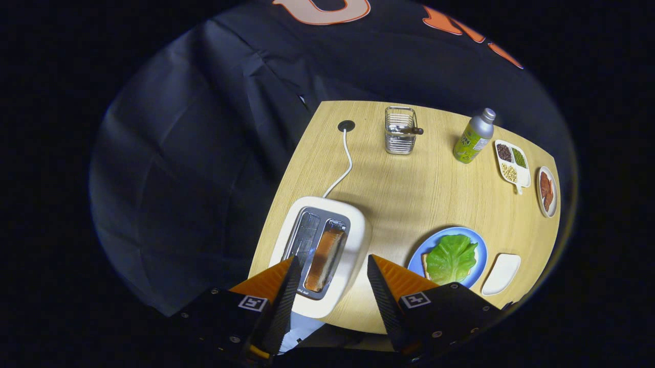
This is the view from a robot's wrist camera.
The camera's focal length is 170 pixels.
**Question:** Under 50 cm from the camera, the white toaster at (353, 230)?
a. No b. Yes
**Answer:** b

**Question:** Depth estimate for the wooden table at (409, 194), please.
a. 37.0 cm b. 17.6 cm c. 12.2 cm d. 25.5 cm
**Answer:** a

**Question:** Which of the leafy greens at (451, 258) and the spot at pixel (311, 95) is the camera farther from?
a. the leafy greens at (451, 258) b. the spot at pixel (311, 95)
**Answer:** b

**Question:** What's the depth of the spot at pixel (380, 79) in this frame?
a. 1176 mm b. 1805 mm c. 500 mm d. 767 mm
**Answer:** c

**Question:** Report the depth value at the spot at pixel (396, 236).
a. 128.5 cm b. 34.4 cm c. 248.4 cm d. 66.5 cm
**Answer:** b

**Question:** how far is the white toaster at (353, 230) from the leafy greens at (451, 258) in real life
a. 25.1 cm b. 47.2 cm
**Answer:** a

